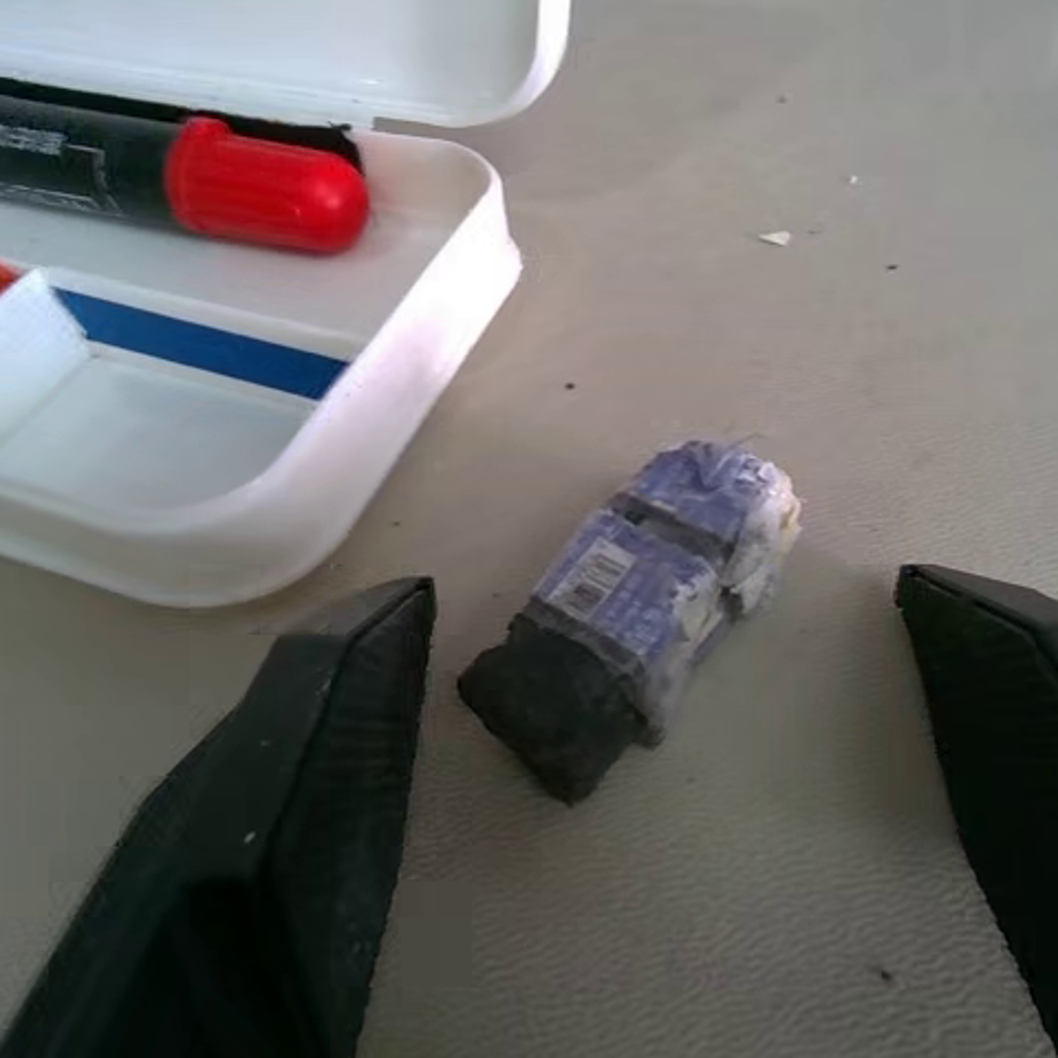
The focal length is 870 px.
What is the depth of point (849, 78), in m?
0.181
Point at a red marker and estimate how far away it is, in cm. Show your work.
Position in the image: (203, 177)
Endpoints: (125, 217), (143, 120)
Size in the image = sqrt((143 - 125)^2 + (217 - 120)^2) = 99 px
Physical size: about 1.7 cm
Distance = focal length * physical size / size in the image = 870 * 1.7 / 99 = 14.9 cm
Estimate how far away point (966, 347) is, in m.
0.131
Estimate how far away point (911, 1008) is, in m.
0.078
